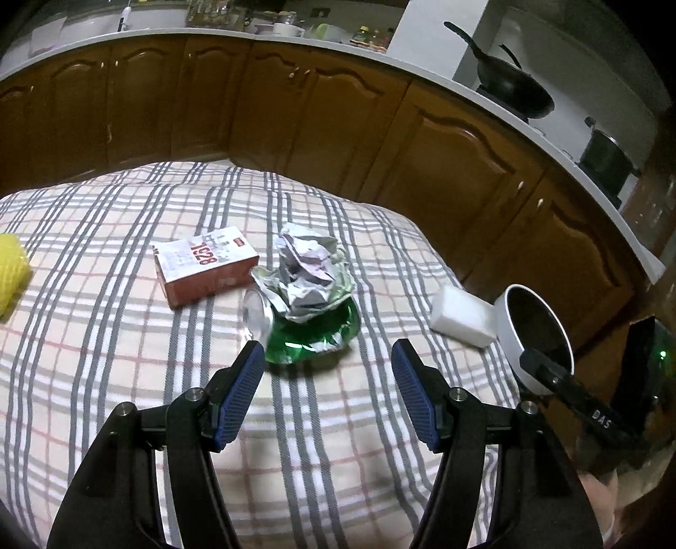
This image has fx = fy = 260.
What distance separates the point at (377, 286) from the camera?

Maybe 27.7 centimeters.

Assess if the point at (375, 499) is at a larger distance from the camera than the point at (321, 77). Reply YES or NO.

NO

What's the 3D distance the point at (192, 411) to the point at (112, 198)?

It comes to 31.2 centimeters.

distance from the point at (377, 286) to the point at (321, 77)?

approx 87.6 centimeters

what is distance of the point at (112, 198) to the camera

About 23.2 centimeters from the camera.

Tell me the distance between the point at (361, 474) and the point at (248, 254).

The distance is about 19.2 centimeters.

